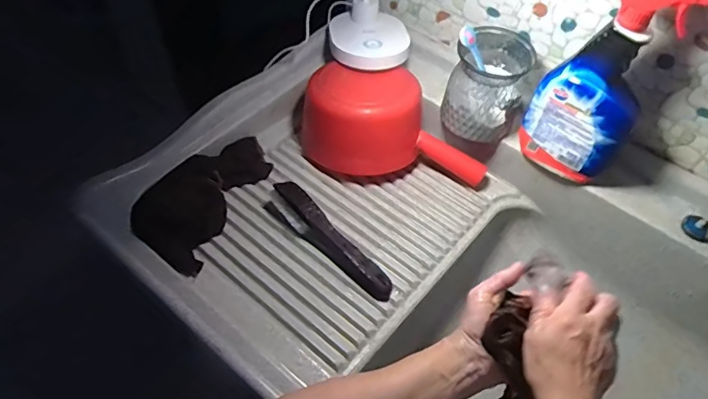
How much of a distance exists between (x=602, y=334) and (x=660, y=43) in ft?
1.179

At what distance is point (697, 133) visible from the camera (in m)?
0.645

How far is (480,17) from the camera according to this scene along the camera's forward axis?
0.746 meters

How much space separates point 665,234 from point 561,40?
289 mm

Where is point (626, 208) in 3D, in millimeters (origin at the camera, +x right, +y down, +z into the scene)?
(360, 13, 677)

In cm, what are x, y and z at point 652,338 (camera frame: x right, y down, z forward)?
(43.3, 20.2, 74.5)

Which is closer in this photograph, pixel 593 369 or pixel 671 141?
pixel 593 369

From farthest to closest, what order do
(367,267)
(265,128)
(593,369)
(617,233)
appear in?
(265,128) → (617,233) → (367,267) → (593,369)

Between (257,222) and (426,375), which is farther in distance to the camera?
(257,222)

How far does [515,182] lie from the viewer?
766mm

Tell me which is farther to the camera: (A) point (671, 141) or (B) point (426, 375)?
(A) point (671, 141)

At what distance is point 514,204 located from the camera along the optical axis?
0.770 metres

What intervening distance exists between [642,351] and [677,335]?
54 mm

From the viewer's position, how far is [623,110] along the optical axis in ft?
1.990

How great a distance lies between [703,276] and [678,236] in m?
0.059

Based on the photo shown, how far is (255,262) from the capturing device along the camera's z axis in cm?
64.5

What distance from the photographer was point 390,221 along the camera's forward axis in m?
0.713

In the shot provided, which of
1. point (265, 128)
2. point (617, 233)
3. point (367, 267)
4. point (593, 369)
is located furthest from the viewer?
point (265, 128)

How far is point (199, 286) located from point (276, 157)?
0.804ft

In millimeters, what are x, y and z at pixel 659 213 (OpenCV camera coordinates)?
(398, 19, 670)

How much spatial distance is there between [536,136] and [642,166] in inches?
5.99

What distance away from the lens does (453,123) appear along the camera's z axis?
2.388ft

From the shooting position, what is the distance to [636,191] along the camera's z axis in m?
0.692
